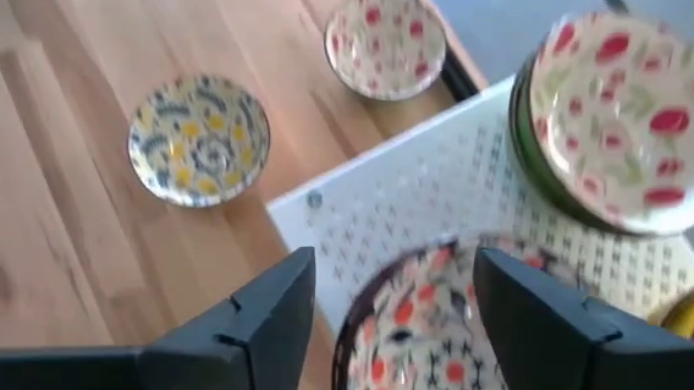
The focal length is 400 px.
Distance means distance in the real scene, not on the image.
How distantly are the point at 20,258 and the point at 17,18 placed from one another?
0.250 m

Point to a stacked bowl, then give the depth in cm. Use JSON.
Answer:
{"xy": [624, 113], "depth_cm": 23.1}

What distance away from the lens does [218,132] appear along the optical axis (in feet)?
1.299

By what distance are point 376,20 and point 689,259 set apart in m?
0.343

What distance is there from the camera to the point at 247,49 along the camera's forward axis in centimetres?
43.1

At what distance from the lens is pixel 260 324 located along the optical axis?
0.064 meters

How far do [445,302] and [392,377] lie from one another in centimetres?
3.9

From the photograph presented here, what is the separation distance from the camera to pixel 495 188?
0.250 meters

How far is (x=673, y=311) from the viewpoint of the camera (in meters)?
0.187

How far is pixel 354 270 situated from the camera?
0.759 feet

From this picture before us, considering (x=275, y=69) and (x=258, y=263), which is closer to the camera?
(x=258, y=263)

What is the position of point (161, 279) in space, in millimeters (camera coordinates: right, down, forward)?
(-171, 78, 370)

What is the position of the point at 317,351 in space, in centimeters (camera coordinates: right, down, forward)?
(-2.7, 14.4, 36.5)

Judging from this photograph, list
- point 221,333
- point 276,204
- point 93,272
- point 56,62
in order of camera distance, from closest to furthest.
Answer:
point 221,333, point 276,204, point 93,272, point 56,62

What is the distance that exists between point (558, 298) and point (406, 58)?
15.46 inches

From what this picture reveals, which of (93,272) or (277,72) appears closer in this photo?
(93,272)

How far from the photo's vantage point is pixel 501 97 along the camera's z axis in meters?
0.267

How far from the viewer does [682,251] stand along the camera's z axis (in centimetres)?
24.9
